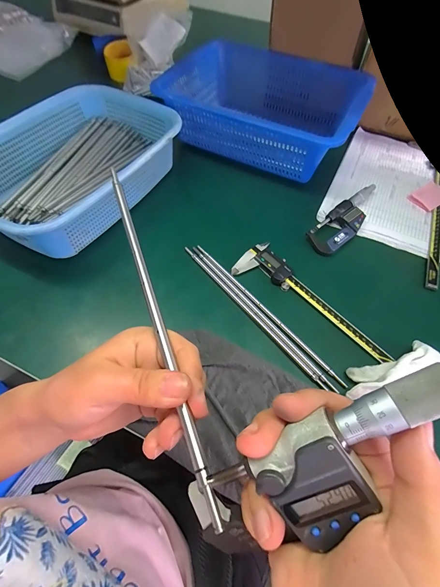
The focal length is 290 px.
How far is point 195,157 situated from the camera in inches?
22.29

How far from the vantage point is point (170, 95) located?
0.48 metres

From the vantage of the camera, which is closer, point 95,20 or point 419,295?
point 419,295

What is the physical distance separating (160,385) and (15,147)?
0.53m

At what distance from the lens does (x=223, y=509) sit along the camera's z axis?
0.503 ft

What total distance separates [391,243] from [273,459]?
439mm

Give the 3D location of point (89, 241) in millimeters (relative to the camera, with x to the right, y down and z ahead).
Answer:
(-199, -79, 435)

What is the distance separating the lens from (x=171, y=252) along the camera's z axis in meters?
0.45

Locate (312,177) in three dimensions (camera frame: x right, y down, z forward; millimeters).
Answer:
(171, -215, 528)

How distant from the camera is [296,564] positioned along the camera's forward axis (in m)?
0.13

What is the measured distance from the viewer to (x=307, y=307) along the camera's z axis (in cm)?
40.0

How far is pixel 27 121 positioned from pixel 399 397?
62.0 cm

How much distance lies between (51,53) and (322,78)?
0.68m

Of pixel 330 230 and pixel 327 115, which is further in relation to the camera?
pixel 327 115

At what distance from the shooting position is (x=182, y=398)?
157mm

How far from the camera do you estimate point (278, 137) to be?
1.488 ft

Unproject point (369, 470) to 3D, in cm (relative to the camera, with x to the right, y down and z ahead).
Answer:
(7.1, 8.3, 13.5)

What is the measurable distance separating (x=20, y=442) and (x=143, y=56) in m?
0.84

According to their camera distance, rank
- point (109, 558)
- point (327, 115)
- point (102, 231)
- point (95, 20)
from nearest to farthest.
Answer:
point (109, 558) → point (102, 231) → point (327, 115) → point (95, 20)

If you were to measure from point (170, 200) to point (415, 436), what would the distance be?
0.49 meters

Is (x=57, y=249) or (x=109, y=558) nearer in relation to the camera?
(x=109, y=558)

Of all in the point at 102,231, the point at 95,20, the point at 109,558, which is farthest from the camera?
the point at 95,20

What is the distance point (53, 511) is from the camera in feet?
0.79
